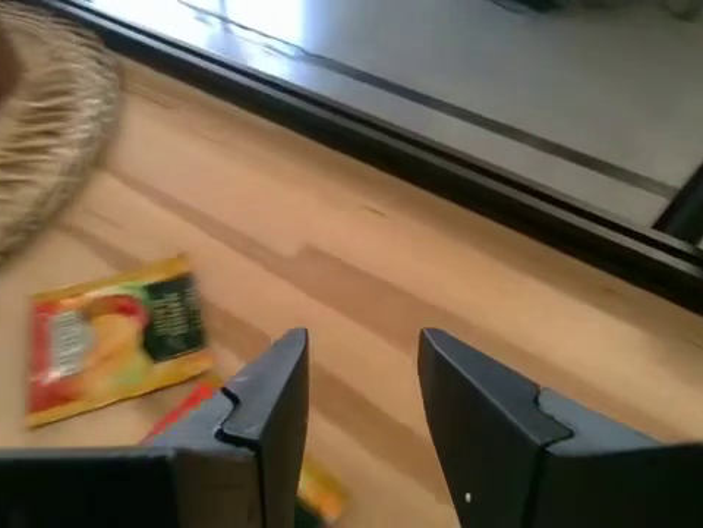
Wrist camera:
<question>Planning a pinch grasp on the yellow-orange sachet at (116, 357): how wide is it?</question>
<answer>approximately 76 millimetres</answer>
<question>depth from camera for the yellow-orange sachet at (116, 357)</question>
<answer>approximately 206 millimetres</answer>
